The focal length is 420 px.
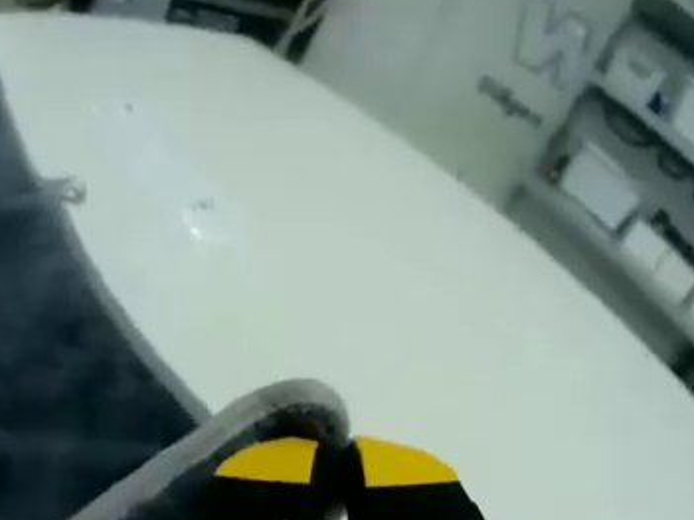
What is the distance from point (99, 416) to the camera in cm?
17.4

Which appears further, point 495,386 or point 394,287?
point 394,287

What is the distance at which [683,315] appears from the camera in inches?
57.18

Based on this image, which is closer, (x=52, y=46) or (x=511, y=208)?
(x=52, y=46)

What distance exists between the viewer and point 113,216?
29.2 centimetres

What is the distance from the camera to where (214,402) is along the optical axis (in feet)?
0.726

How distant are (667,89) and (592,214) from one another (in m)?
0.733

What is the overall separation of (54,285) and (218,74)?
1.905ft

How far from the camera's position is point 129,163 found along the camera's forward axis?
0.354 metres

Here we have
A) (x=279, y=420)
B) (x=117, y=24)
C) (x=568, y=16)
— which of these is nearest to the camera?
(x=279, y=420)

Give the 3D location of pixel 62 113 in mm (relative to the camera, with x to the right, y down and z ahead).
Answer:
(-309, -158, 359)

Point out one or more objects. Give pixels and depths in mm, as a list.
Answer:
- white table (382, 287): 393 mm

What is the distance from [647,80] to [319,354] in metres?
1.963

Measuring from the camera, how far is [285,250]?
14.46 inches

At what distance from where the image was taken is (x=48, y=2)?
2.618 metres

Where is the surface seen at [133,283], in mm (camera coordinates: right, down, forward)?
(-142, 17, 255)

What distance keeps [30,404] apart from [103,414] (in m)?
0.040

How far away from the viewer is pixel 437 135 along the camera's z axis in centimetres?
248.6
